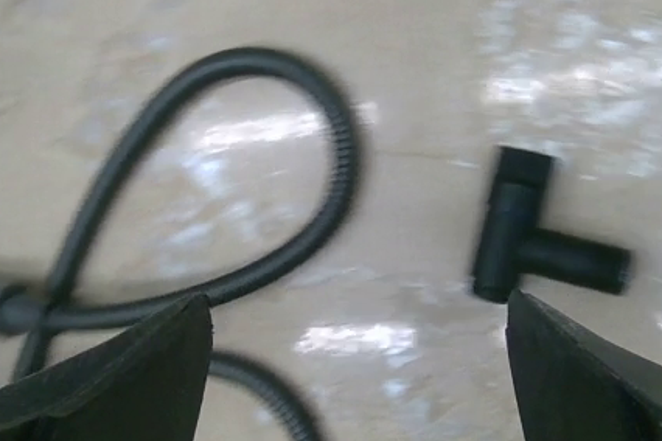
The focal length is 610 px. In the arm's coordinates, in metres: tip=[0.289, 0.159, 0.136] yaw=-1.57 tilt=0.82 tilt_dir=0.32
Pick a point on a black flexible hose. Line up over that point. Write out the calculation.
Black flexible hose: at (55, 315)
Going straight down, the gripper lands at: (456, 243)
Offset right in the image: about -0.209 m
Offset up in the image: about -0.044 m
Image right, in the arm's axes = (cos(yaw), sin(yaw)) = (cos(-1.57), sin(-1.57)) = (0.001, -1.000)
Image up, in the arm's axes = (-sin(yaw), cos(yaw)) = (1.000, 0.001)
Move = offset right * image right + offset up * image up = -0.209 * (0.001, -1.000) + (-0.044) * (1.000, 0.001) = (-0.044, 0.209) m
New position = tip + move = (0.289, 0.159) + (-0.044, 0.209) = (0.245, 0.368) m
Distance to move = sqrt((-0.044)^2 + 0.209^2) = 0.214 m
Already lined up (within 0.02 m)? 0.214 >= 0.02, so no
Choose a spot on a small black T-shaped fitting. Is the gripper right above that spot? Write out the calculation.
Small black T-shaped fitting: at (513, 246)
Going straight down, the gripper lands at: (456, 243)
Offset right in the image: about 0.027 m
Offset up in the image: about 0.002 m
Image right, in the arm's axes = (cos(yaw), sin(yaw)) = (cos(-1.57), sin(-1.57)) = (0.001, -1.000)
Image up, in the arm's axes = (-sin(yaw), cos(yaw)) = (1.000, 0.001)
Move = offset right * image right + offset up * image up = 0.027 * (0.001, -1.000) + 0.002 * (1.000, 0.001) = (0.002, -0.027) m
New position = tip + move = (0.289, 0.159) + (0.002, -0.027) = (0.291, 0.132) m
Distance to move = sqrt(0.002^2 + (-0.027)^2) = 0.027 m
Lined up (within 0.02 m)? 0.027 >= 0.02, so no
